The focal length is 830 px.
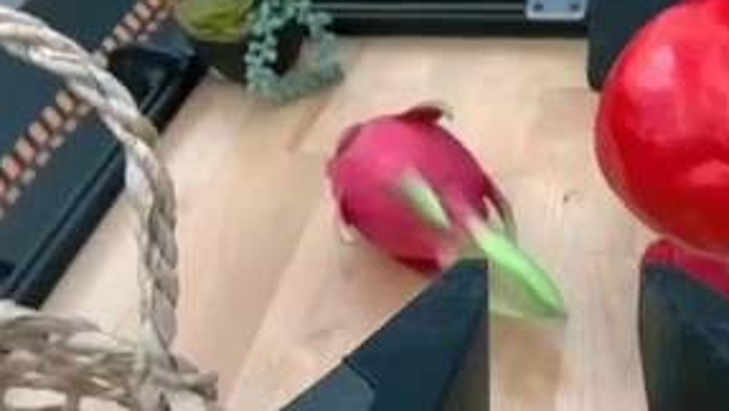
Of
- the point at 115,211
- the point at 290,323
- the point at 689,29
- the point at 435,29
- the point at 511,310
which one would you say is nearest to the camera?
the point at 689,29

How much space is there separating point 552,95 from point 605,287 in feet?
0.648

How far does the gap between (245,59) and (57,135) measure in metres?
1.766

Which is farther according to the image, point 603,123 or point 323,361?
point 323,361

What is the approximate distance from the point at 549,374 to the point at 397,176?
143 mm

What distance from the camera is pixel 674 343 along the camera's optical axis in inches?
3.43

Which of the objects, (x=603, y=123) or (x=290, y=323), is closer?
(x=603, y=123)

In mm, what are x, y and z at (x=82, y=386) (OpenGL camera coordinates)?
(-93, -61, -297)

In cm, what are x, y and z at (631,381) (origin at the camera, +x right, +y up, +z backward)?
(14.8, -9.8, -44.5)

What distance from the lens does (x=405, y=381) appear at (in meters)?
0.073

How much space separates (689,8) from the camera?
8.84 inches

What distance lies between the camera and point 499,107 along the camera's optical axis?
0.638m

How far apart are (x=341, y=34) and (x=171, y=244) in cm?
53.5

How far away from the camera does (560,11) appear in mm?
677

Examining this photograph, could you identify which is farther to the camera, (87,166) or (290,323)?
(87,166)

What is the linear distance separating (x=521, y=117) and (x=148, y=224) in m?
0.429

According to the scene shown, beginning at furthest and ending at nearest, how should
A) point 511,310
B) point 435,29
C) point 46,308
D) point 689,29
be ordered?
point 435,29
point 46,308
point 511,310
point 689,29

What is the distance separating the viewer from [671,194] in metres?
0.224

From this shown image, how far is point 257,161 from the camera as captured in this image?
65.2cm

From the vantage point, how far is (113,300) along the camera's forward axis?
57.7 centimetres

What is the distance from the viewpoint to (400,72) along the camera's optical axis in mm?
698

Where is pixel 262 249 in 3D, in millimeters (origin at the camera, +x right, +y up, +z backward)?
(-67, -30, -583)
